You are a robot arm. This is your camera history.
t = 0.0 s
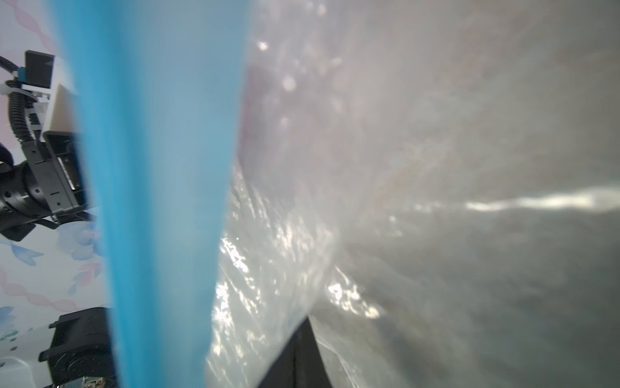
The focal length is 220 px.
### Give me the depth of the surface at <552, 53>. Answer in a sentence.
The range from the camera to the surface at <552, 53> is 64 millimeters.

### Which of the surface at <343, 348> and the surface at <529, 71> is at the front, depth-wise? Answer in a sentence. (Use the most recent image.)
Of the surface at <343, 348> and the surface at <529, 71>, nearest the camera position is the surface at <529, 71>.

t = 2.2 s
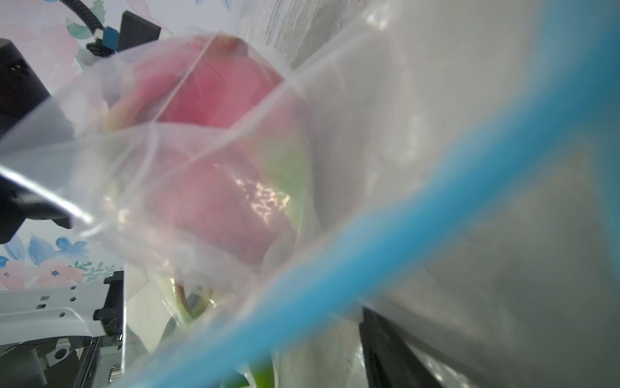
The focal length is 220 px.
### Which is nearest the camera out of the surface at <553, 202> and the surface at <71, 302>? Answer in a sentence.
Between the surface at <553, 202> and the surface at <71, 302>, the lens is nearest to the surface at <553, 202>.

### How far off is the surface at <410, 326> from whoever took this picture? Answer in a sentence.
The estimated depth of the surface at <410, 326> from the camera is 81 millimeters.

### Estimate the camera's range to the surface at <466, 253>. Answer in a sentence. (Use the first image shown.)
Relative to the camera, the surface at <466, 253> sits at a depth of 77 millimeters.

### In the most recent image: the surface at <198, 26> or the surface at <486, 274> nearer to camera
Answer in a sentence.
For the surface at <198, 26> versus the surface at <486, 274>, closer to the camera is the surface at <486, 274>.

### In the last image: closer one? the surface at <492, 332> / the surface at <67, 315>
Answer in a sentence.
Looking at the surface at <492, 332> and the surface at <67, 315>, the camera sits closer to the surface at <492, 332>.

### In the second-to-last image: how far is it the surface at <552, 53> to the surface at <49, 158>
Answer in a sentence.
The actual distance between the surface at <552, 53> and the surface at <49, 158> is close to 316 millimeters.

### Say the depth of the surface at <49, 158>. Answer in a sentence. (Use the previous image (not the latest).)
From the lens, the surface at <49, 158> is about 188 millimeters away.

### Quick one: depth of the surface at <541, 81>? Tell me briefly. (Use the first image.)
The camera depth at the surface at <541, 81> is 65 millimeters.

